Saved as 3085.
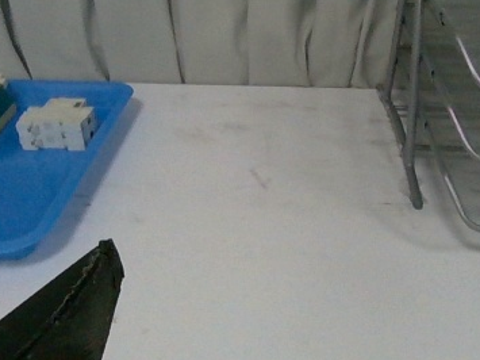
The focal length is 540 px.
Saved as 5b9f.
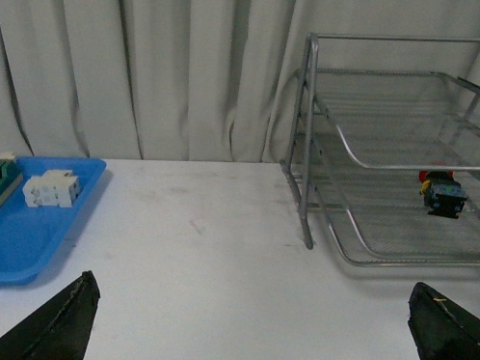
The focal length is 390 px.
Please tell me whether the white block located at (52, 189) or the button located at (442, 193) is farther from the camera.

white block

